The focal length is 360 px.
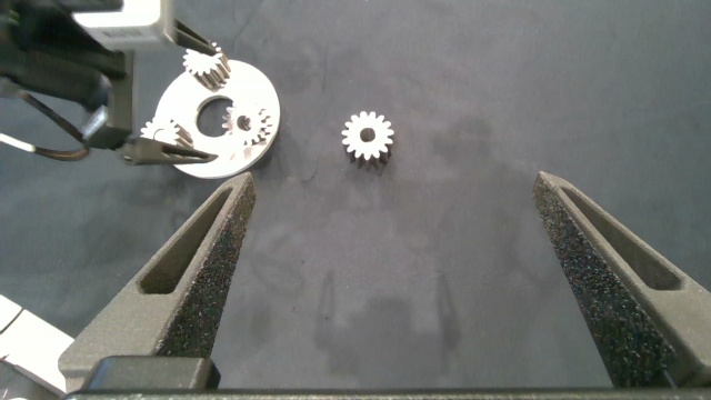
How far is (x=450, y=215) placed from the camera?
355mm

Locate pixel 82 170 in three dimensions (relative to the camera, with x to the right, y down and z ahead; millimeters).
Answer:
(-306, -33, 394)

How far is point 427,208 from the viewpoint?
0.358 m

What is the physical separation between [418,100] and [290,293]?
9.40 inches

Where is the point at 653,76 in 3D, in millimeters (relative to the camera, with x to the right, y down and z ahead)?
(309, -131, 377)

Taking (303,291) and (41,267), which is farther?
(41,267)

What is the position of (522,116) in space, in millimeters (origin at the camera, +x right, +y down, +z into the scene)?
(169, -88, 374)

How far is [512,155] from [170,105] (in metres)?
0.368

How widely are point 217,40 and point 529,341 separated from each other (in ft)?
1.509

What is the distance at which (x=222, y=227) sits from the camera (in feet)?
0.317

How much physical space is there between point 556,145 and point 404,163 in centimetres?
15.5

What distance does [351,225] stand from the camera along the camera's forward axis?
35.9cm

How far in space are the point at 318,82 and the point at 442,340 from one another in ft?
0.966

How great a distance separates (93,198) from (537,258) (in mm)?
460

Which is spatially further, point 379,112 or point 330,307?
point 379,112

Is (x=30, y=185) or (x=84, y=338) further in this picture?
(x=30, y=185)

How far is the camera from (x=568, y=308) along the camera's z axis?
1.078 ft

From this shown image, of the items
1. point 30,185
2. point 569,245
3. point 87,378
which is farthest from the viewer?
point 30,185

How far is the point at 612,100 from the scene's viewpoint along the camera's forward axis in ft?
1.223

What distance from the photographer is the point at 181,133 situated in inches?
14.51

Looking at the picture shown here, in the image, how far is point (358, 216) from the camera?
0.361 m

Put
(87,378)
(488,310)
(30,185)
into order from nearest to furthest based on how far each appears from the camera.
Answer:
(87,378) → (488,310) → (30,185)

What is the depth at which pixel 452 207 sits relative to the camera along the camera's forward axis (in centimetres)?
35.7
